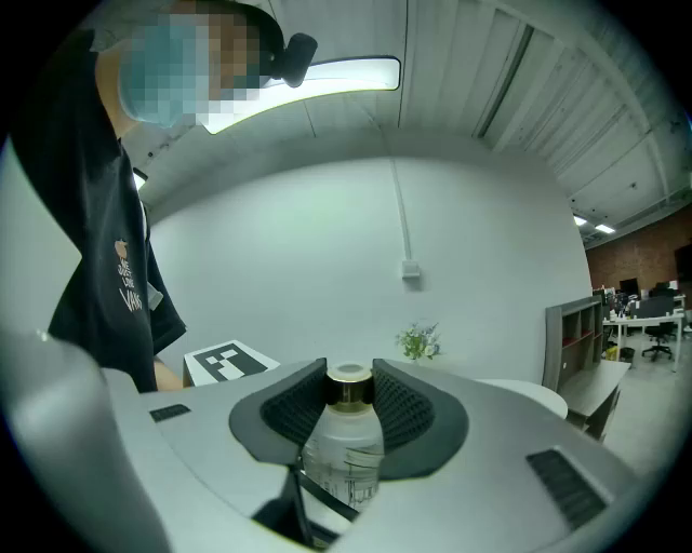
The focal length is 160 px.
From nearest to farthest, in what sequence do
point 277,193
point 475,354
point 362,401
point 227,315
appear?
point 362,401 < point 475,354 < point 227,315 < point 277,193

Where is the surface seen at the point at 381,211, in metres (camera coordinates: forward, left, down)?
(0.984, -0.209, -0.421)

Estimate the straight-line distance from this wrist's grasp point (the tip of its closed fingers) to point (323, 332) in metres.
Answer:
0.85

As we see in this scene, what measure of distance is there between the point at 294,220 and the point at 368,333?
864mm

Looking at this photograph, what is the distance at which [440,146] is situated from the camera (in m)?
1.03

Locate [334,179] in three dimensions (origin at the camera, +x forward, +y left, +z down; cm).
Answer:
(107.7, 9.8, -70.6)

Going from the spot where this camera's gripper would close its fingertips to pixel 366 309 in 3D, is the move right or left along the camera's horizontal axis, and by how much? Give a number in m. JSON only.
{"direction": "right", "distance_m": 0.106}

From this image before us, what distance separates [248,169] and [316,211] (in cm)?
96.0

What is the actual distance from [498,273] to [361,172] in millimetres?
1158

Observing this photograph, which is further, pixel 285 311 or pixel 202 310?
pixel 202 310

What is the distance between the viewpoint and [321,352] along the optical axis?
2.900 feet

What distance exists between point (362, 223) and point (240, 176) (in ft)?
4.26

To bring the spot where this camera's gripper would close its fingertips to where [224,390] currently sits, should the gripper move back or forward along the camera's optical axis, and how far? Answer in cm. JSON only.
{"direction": "back", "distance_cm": 5.3}

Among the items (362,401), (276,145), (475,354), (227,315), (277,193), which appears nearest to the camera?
(362,401)

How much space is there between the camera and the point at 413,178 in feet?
3.28

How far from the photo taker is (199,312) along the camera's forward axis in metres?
1.05

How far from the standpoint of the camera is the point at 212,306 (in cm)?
104.4

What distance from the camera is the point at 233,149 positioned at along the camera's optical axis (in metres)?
1.18

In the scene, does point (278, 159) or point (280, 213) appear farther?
point (278, 159)

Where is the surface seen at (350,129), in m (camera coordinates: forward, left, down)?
(1.165, -0.024, -1.328)

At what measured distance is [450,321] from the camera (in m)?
0.82

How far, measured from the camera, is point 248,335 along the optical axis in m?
0.96

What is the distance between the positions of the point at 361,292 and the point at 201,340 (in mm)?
1338

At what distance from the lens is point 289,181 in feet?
3.71

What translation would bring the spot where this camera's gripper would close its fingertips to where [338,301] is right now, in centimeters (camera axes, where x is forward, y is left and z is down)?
(81.5, 4.5, 8.8)

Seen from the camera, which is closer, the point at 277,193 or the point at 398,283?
the point at 398,283

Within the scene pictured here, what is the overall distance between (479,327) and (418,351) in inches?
18.12
